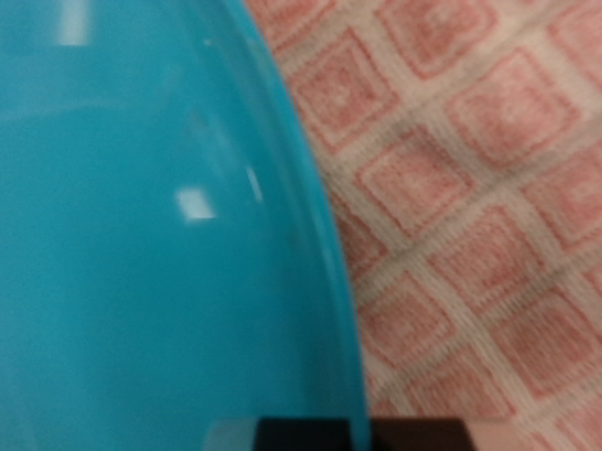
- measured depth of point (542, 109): 0.105 metres
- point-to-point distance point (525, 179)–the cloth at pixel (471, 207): 0.011 metres
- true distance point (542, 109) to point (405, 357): 0.057 metres
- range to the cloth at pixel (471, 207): 0.113 metres
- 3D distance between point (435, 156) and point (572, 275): 0.034 metres
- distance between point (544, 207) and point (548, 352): 0.029 metres
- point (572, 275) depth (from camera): 0.111 metres
